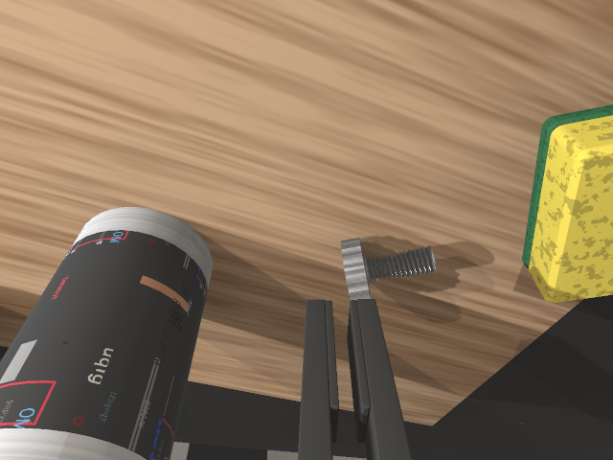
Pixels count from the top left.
When point 175,262 and point 284,447 are compared by distance to the camera, the closer is point 175,262.
When the bolt at 381,266 and the bottle at 108,344 are compared by distance to the camera, the closer is the bottle.
When point 545,232 and point 127,29 are compared by distance to the camera, the closer is point 127,29.
When point 488,310 and point 490,31 are compared by distance to the camera, the closer is point 490,31.
The distance from point 175,262 to the bolt at 381,266 is 3.2 in.
The depth at point 469,111 is 5.9 in.
